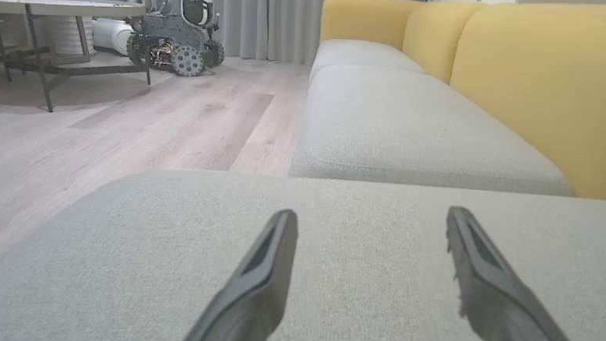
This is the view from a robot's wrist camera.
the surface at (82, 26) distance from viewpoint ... 9 feet
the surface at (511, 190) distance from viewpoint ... 2 feet
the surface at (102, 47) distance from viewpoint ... 11 feet
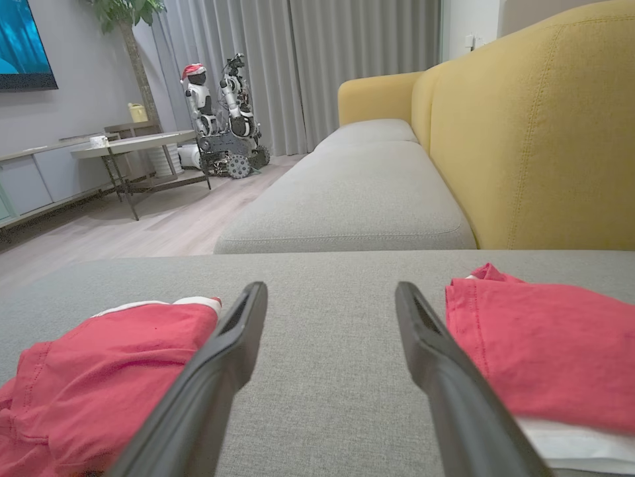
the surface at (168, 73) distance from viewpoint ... 12 feet
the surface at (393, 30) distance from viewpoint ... 11 feet
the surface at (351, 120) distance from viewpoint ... 9 feet
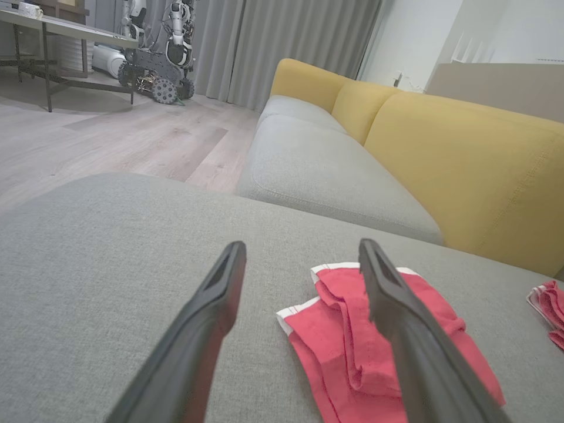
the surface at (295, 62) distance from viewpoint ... 9 feet
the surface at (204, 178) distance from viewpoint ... 5 feet
